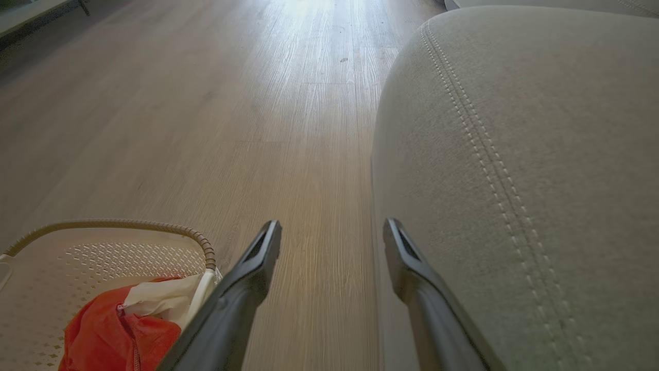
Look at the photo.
* **pixel <56, 113> depth from viewpoint:** 76 cm
* **pixel <499, 304> depth from viewpoint:** 13 cm
* **pixel <381, 69> depth from viewpoint:** 87 cm
